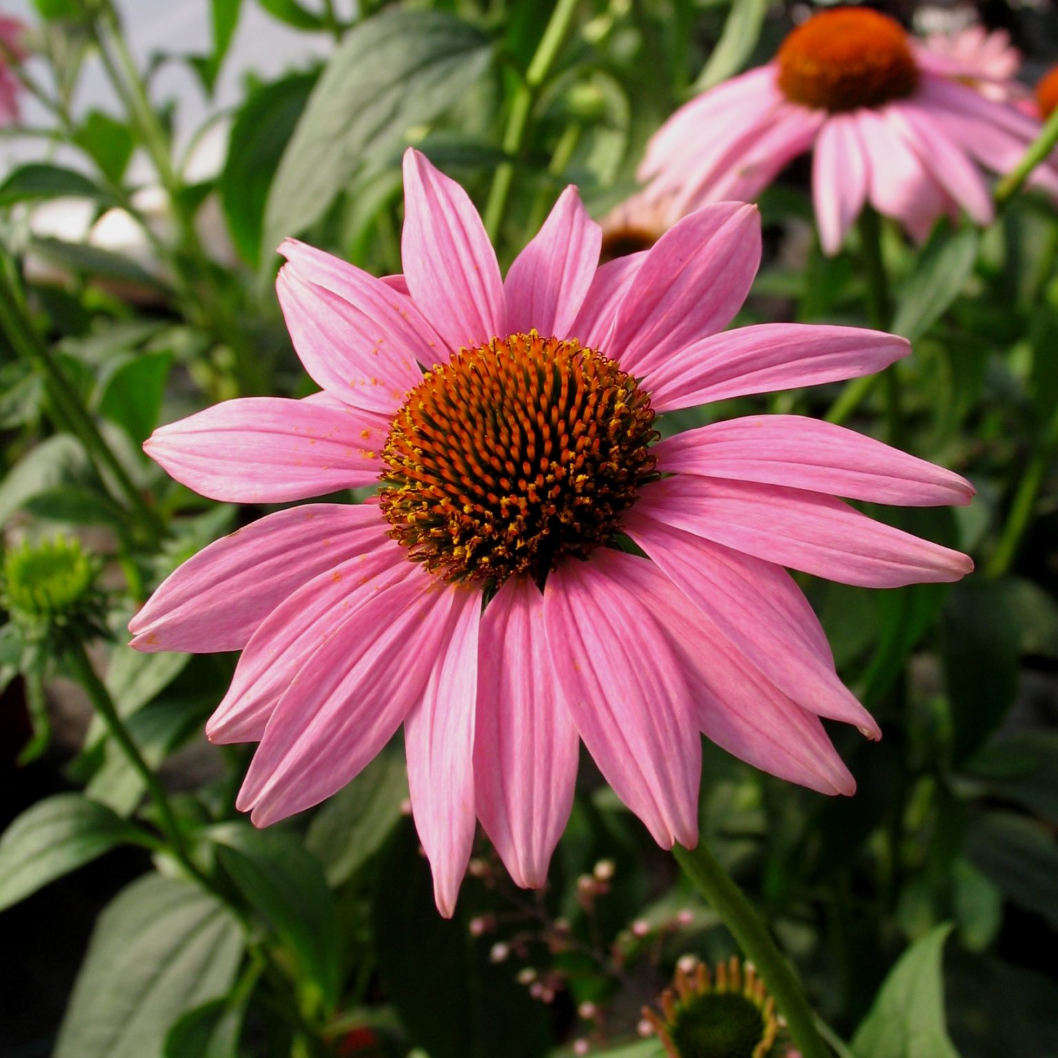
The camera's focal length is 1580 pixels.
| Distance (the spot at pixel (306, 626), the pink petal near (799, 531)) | 58 millimeters |
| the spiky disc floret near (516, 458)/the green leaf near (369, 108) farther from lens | The green leaf |
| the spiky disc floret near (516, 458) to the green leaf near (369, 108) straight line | 105 millimeters |
